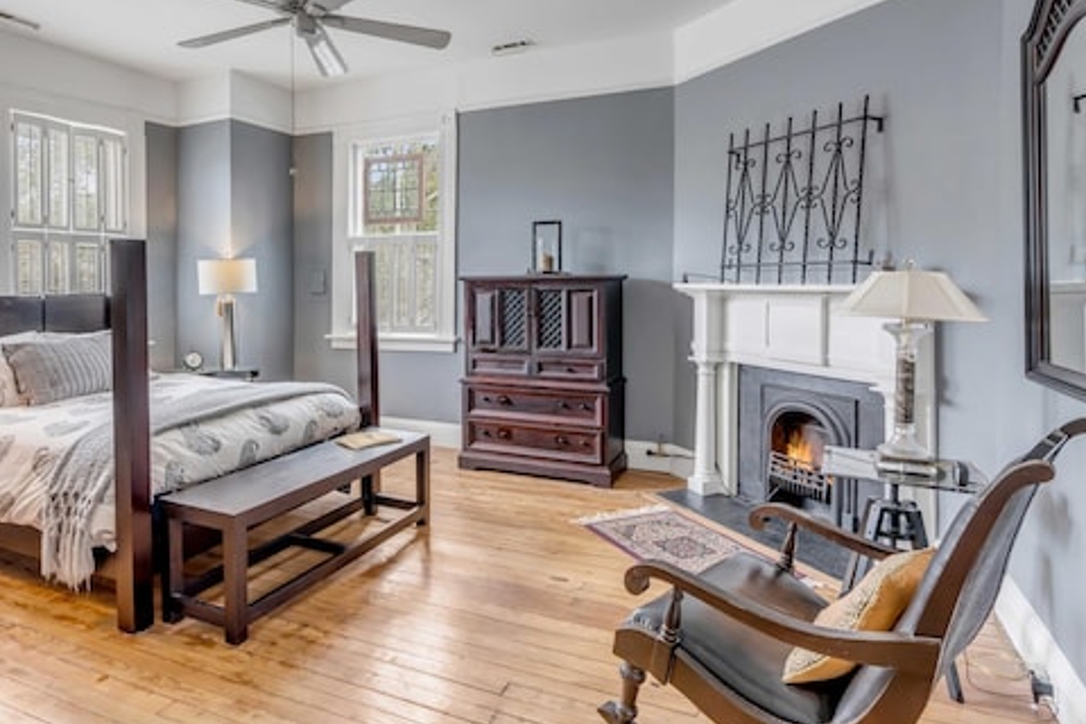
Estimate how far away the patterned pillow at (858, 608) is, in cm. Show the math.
Edge pixels: (929, 547), (794, 685)
Real span ≈ 42.4 cm
Span in the image = √((929 − 794)² + (685 − 547)²) = 193 px
Focal length ≈ 720 px
Depth = focal length × real span ÷ span in the image = 720 × 42.4 ÷ 193 = 158.2 cm
